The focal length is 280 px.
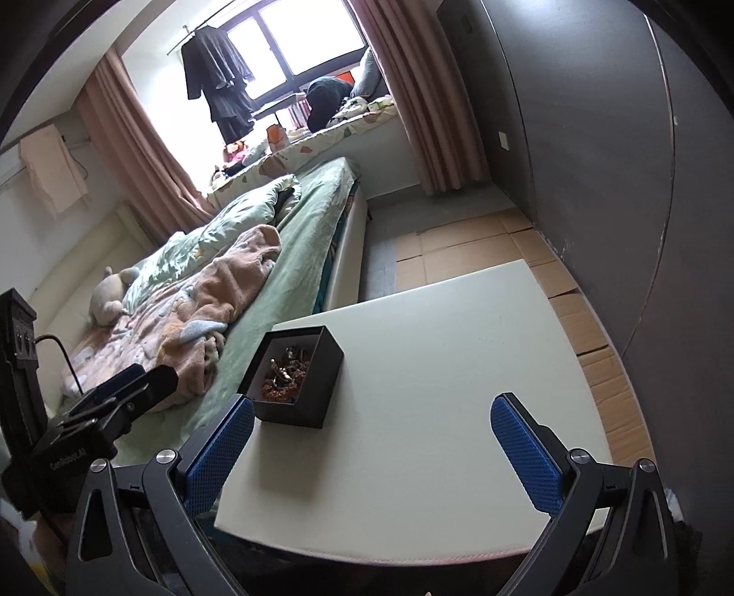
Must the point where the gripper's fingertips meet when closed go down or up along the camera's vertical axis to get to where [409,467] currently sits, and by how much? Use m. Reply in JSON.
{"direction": "down", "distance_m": 0.109}

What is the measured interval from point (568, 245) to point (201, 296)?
1.120 m

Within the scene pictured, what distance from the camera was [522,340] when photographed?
284 mm

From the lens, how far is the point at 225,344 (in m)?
0.515

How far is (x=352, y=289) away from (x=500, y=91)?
1.037m

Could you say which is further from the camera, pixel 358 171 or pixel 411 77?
pixel 358 171

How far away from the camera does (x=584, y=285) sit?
74.4 cm

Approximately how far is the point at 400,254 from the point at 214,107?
1.802m

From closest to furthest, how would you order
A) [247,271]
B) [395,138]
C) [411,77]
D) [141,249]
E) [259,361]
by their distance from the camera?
[259,361], [247,271], [411,77], [395,138], [141,249]

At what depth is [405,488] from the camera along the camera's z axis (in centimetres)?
22.6

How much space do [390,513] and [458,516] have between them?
0.206 ft

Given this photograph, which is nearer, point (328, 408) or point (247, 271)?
point (328, 408)

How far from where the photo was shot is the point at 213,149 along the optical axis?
1.927m

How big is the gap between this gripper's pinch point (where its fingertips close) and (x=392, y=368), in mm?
209

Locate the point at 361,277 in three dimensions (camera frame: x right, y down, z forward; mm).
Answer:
(-45, -178, 1307)

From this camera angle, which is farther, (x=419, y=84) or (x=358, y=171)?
(x=358, y=171)

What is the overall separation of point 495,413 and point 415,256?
1219 mm

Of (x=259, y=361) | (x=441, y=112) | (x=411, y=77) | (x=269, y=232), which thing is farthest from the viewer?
(x=441, y=112)

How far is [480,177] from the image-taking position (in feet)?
4.862

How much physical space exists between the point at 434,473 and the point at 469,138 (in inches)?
65.36

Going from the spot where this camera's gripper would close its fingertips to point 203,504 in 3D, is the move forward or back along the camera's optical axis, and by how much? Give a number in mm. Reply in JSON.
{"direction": "back", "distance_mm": 69}

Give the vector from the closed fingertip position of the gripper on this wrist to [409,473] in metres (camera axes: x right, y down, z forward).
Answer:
(0.035, 0.113, 0.107)

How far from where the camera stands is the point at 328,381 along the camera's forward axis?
338mm

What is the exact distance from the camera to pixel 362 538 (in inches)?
7.89

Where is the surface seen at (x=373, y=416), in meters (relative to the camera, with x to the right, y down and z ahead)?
(0.002, 0.111, 0.298)

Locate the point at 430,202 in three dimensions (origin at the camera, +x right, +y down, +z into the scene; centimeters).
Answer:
(36.2, -69.5, 161.1)

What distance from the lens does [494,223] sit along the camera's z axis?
122.3 cm
